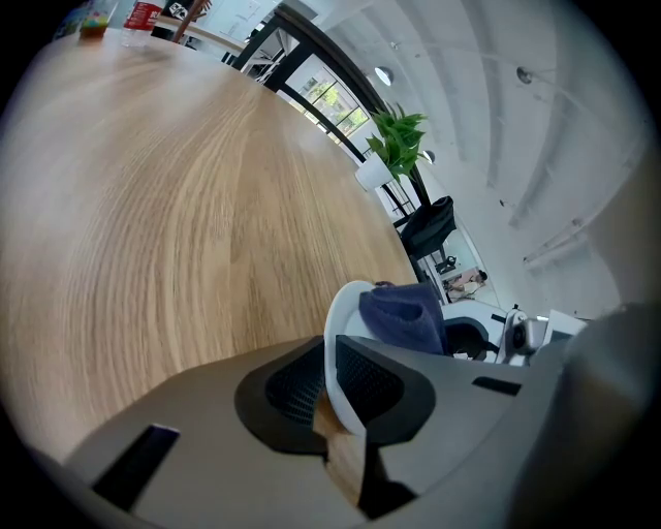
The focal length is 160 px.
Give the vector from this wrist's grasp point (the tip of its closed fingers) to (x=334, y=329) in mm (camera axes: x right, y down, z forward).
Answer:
(-4, 2, 12)

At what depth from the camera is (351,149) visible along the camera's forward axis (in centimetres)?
68.2

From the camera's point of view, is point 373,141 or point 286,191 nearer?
point 286,191

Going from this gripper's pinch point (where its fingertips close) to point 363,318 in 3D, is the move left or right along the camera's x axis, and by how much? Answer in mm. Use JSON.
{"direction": "right", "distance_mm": 26}

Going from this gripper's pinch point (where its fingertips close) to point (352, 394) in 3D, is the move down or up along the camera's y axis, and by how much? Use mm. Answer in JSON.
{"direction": "down", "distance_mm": 29}

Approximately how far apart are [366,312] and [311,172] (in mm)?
215

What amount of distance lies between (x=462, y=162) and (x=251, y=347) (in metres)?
6.37

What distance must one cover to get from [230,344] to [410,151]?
1.806ft

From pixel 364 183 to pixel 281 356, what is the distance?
1.672ft

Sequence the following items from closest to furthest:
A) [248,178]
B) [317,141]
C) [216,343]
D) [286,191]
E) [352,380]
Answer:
[216,343]
[352,380]
[248,178]
[286,191]
[317,141]

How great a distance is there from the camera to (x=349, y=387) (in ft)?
0.27

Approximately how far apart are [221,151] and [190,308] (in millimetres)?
135

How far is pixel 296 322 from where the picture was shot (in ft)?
0.33

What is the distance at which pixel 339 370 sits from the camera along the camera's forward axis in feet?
0.32

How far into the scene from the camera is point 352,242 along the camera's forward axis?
0.22m

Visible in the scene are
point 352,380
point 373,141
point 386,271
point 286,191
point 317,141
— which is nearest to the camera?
point 352,380

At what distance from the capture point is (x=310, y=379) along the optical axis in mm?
80

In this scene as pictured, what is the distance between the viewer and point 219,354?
60 mm

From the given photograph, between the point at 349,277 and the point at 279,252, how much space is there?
0.09m

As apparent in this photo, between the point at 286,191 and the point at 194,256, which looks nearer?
the point at 194,256

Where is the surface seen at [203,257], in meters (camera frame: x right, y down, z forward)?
(-0.069, -0.002, 0.073)

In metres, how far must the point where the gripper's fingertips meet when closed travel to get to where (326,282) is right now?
0.05

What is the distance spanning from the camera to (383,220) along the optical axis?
0.47m

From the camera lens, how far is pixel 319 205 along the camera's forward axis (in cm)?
19.7

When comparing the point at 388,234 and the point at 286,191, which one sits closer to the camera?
the point at 286,191

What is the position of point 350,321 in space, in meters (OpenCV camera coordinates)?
(0.020, 0.056, 0.140)

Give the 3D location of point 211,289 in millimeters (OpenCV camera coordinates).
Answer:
(-62, 15, 70)
